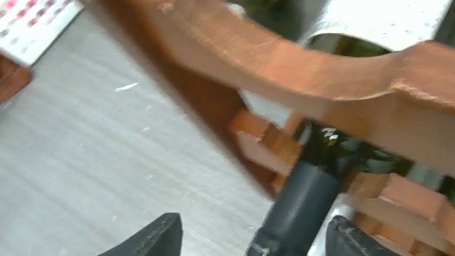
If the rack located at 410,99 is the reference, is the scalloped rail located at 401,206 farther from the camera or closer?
farther
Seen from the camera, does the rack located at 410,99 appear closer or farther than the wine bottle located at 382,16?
closer
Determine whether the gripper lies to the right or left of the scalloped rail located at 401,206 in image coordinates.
left
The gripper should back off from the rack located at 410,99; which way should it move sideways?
left
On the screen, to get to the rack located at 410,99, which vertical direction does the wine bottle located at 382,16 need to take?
down
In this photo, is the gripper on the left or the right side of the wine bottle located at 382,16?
left
